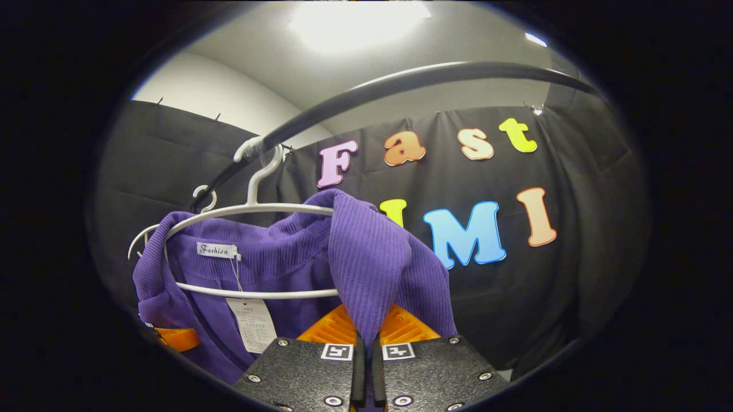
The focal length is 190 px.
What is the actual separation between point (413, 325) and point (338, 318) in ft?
0.157

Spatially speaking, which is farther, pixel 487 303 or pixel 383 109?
pixel 383 109

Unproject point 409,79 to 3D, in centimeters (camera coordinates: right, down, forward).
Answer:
(2.8, -10.1, 9.1)

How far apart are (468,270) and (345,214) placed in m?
0.710

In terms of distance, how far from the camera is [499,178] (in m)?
0.674

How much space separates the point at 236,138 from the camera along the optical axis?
899 mm

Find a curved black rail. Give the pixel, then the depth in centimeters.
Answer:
[401, 86], 9.7 centimeters

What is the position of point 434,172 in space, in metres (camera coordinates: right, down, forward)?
(0.321, -0.206, 0.824)

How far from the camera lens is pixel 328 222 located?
0.167 metres

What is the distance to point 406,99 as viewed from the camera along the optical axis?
201.7cm

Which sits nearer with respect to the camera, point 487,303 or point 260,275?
point 260,275

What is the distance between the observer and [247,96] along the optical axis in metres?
1.339

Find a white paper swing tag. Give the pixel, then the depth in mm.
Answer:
[252, 323], 134 mm

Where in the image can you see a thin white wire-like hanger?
(254,207)

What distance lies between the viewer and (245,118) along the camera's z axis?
138.9cm

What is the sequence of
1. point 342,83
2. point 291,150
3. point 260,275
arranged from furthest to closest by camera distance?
point 342,83
point 291,150
point 260,275

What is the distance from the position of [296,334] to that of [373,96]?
0.265 m

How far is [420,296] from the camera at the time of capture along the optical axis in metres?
0.130

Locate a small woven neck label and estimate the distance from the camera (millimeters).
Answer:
[216,250], 137 millimeters

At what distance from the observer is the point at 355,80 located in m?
1.656

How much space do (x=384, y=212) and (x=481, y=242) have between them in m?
0.472
